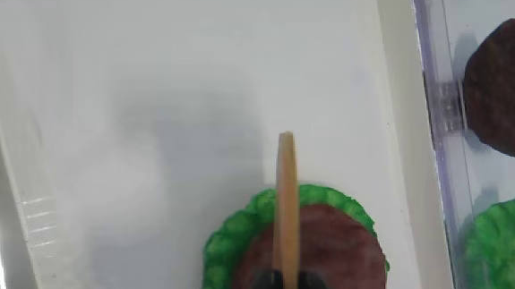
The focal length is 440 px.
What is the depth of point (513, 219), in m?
0.30
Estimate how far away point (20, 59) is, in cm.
22.0
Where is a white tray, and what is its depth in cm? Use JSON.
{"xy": [147, 105], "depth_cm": 24.2}
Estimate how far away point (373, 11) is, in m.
0.29
